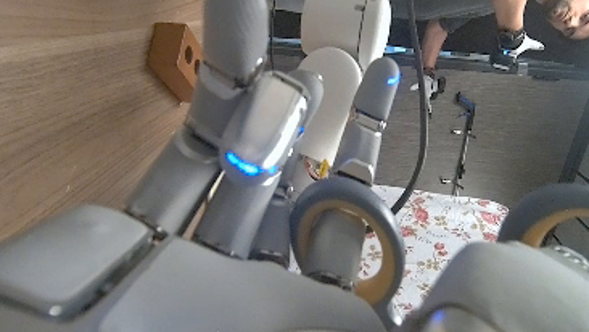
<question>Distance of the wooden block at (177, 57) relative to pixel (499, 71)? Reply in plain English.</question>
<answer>~1974 mm</answer>
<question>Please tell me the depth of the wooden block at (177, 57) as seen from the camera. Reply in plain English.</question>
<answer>Close to 437 mm.</answer>
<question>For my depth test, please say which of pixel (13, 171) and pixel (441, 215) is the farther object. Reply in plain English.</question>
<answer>Pixel (441, 215) is further away.</answer>
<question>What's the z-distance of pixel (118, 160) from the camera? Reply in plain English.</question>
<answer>I'd say 400 mm.</answer>
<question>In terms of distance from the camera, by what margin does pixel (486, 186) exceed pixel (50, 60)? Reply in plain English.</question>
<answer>Close to 1835 mm.</answer>
